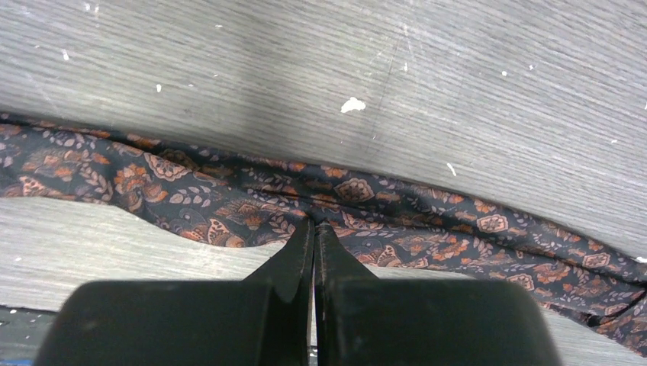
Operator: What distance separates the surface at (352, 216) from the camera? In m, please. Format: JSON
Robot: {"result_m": 0.170}
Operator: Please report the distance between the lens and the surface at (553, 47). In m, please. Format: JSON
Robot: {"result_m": 0.139}
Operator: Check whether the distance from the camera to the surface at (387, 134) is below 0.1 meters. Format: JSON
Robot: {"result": false}
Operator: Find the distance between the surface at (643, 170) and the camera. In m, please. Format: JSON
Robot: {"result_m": 0.181}
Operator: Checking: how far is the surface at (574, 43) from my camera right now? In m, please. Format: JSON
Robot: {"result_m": 0.139}
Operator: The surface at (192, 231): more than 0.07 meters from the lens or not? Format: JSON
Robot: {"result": true}
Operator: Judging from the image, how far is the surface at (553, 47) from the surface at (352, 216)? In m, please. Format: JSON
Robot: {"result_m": 0.116}
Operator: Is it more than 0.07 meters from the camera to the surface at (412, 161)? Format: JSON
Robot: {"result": true}
